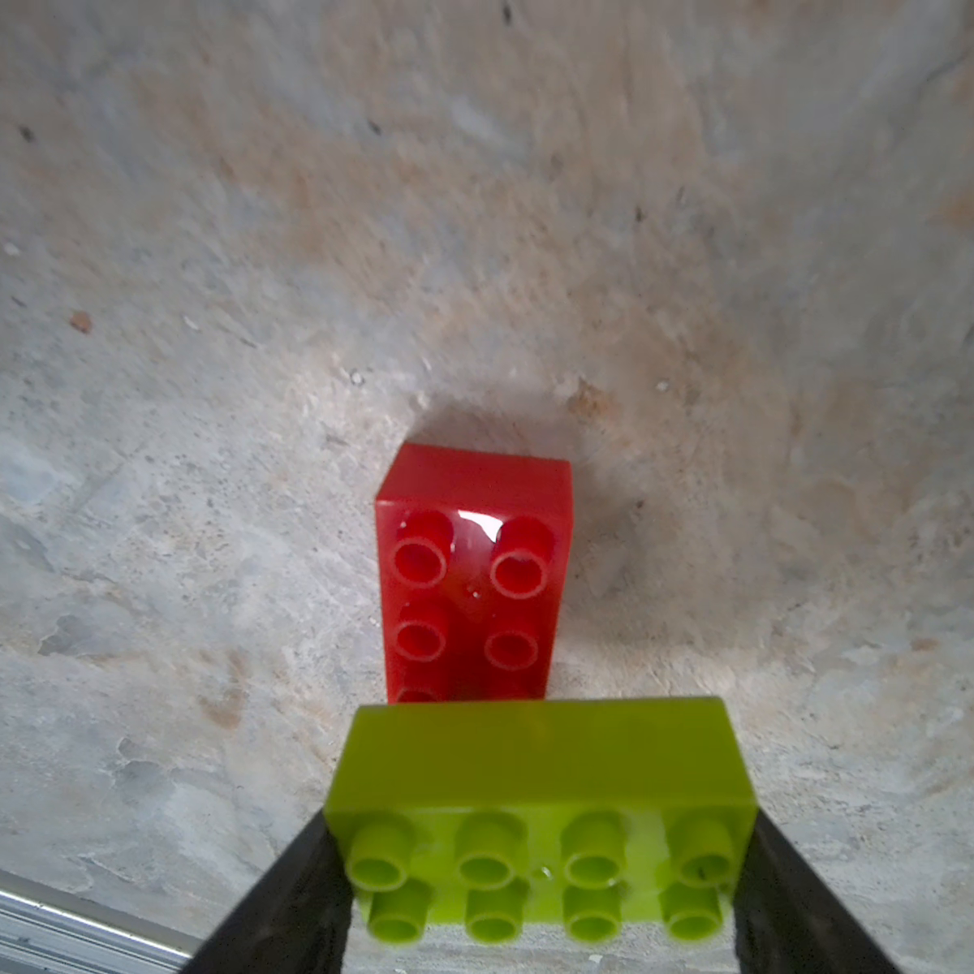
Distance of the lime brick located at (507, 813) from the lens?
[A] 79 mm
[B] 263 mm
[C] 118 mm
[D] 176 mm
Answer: [A]
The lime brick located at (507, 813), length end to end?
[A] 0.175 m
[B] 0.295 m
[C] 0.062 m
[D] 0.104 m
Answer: [C]
